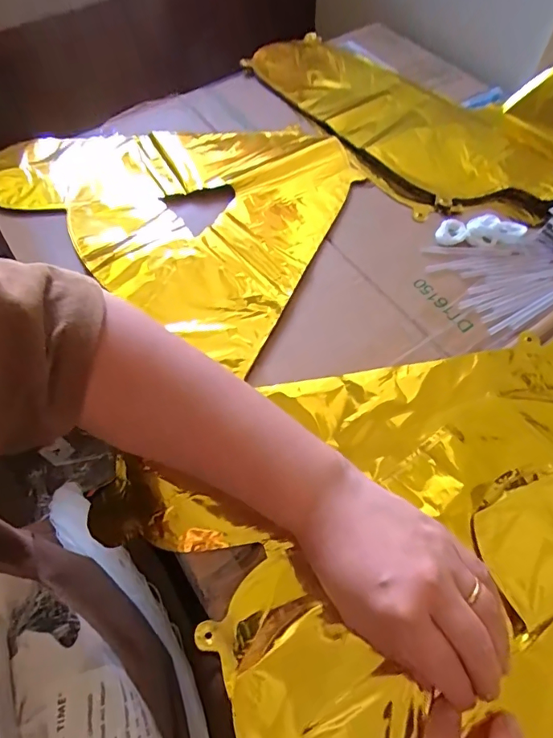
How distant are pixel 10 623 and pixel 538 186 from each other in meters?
0.551

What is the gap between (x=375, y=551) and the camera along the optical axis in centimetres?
24.6

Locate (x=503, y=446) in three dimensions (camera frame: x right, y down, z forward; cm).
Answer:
(16.1, 5.5, 32.7)

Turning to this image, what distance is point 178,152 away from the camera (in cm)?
55.0

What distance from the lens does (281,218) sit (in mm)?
442

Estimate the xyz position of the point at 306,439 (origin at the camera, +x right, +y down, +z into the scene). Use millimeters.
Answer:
(18, 42, 273)

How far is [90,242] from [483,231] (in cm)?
37.6

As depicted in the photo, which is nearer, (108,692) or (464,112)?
(108,692)

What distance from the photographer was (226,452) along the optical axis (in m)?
0.277

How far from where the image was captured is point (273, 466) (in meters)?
0.270

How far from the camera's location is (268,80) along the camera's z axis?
59.9 centimetres

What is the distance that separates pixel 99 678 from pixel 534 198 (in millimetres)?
546

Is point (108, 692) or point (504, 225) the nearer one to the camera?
point (108, 692)

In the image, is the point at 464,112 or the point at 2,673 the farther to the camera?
the point at 464,112

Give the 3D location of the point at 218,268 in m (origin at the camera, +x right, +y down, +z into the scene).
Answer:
(-0.052, -0.089, 0.411)

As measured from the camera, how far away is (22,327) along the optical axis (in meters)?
0.227

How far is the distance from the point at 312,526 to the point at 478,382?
18.4cm

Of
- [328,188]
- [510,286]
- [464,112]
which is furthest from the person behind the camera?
[464,112]

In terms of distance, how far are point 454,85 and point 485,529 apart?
0.567 metres

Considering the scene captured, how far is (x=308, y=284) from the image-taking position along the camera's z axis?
410 mm

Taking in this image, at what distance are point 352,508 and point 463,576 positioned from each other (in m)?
0.068

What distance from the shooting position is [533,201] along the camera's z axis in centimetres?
46.0

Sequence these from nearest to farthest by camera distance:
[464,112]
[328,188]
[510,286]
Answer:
[510,286] → [328,188] → [464,112]
